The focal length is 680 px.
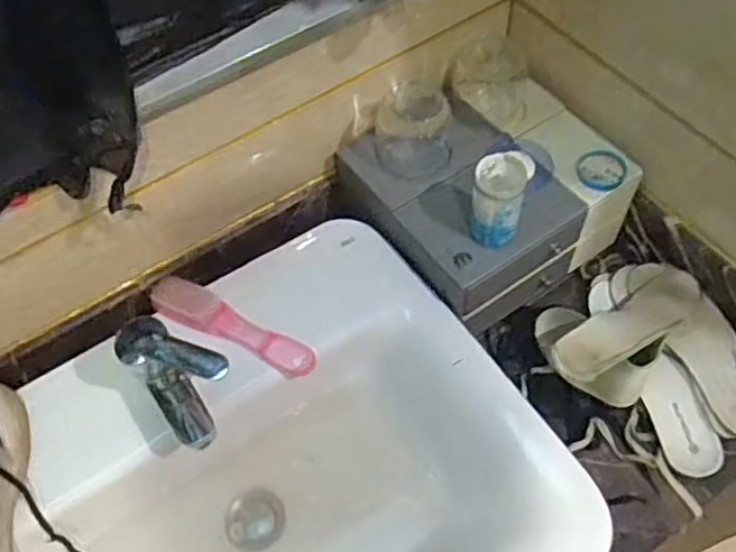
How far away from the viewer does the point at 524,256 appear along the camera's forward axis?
2.395 ft

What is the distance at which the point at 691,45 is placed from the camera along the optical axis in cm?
63.0

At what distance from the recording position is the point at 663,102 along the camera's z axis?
68.9 centimetres

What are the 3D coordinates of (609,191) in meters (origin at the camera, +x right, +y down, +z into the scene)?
(0.257, -0.090, 0.720)

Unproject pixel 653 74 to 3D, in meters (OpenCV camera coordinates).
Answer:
(0.288, -0.203, 0.682)

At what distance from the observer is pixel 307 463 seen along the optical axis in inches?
28.43

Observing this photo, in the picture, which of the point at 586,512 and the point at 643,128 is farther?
the point at 643,128

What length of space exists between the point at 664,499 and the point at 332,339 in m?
0.38

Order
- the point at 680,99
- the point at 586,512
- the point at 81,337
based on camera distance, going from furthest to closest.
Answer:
the point at 81,337 → the point at 680,99 → the point at 586,512

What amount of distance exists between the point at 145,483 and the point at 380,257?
13.42 inches

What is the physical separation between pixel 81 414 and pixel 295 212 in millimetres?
324

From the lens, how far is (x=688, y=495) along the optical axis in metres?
0.69

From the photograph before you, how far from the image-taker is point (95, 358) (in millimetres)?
695

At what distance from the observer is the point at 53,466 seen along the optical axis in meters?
0.67

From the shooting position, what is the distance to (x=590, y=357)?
694 millimetres

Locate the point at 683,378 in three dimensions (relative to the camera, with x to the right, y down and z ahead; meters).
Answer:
(0.339, 0.110, 0.726)

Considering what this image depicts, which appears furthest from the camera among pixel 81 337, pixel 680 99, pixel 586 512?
pixel 81 337

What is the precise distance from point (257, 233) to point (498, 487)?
392 millimetres

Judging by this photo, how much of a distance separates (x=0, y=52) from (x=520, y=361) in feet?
1.89

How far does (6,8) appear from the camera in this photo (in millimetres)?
441

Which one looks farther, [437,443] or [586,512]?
[437,443]

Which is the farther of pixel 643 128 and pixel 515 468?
pixel 643 128
